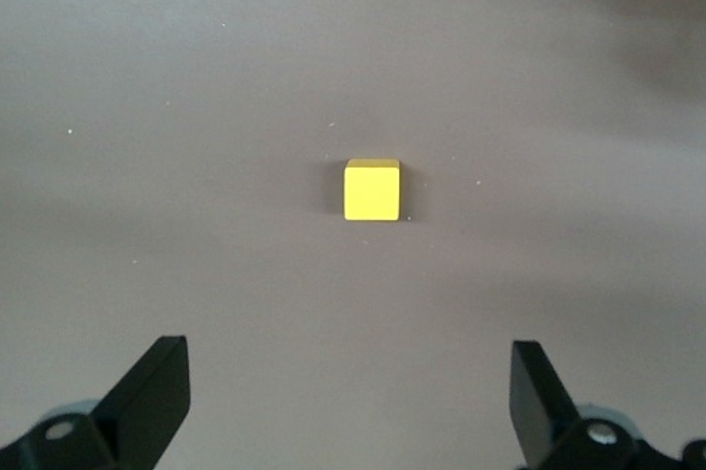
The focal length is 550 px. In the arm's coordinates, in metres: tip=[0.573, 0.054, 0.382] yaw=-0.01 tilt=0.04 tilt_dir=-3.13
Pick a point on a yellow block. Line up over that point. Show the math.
Yellow block: pixel (370, 179)
Going straight down, the gripper lands at: (390, 175)
Gap right in the picture ≈ -0.019 m
Gap up in the picture ≈ -0.003 m
Picture right, in the arm's axes = (cos(yaw), sin(yaw)) = (cos(-0.01), sin(-0.01)) = (1.000, -0.010)
Picture up, in the arm's axes = (-sin(yaw), cos(yaw)) = (0.010, 1.000)
Move = gap right × picture right + gap up × picture up = -0.019 × (1.000, -0.010) + (-0.003) × (0.010, 1.000) = (-0.019, -0.003) m
Target = tip + move = (0.573, 0.054) + (-0.019, -0.003) = (0.554, 0.051) m
Distance to move = √((-0.019)² + (-0.003)²) = 0.019 m
Lined up before the move (within 0.02 m)? 0.019 < 0.02, so yes
